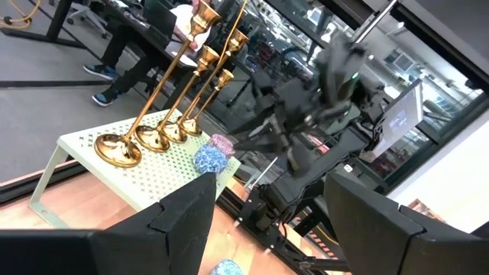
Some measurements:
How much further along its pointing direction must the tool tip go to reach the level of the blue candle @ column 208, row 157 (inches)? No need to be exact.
13 inches
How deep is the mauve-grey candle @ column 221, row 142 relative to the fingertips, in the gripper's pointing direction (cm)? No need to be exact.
41 centimeters
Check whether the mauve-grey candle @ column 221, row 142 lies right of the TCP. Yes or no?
no
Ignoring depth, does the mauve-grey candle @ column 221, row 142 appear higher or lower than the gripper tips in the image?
higher
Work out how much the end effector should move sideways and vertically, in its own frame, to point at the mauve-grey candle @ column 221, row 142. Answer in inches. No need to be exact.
left 3 inches; down 5 inches
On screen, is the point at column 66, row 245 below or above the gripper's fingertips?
below
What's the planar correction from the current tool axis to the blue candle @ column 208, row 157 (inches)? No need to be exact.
left 3 inches; down 5 inches
